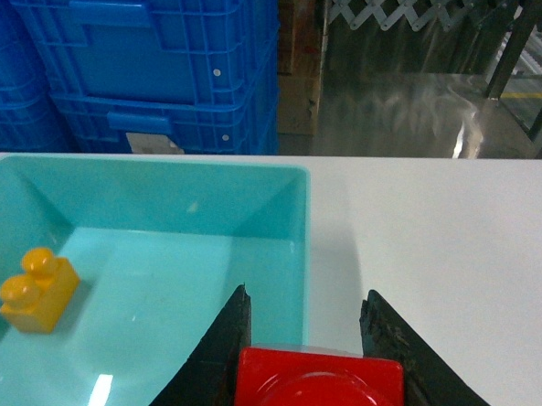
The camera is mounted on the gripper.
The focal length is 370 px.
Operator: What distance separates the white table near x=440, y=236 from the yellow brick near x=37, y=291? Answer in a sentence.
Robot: They're about 418 mm apart.
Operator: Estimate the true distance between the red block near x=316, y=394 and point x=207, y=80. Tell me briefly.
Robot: About 516 mm, straight-line.
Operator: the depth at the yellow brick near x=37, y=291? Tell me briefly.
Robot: 311 mm from the camera.
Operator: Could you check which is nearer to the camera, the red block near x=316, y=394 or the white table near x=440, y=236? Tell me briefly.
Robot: Should be the red block.
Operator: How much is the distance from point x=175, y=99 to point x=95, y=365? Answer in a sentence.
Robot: I'd say 387 mm.
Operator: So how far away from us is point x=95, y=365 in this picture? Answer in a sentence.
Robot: Its depth is about 308 mm.
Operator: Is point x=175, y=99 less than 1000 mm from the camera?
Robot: yes
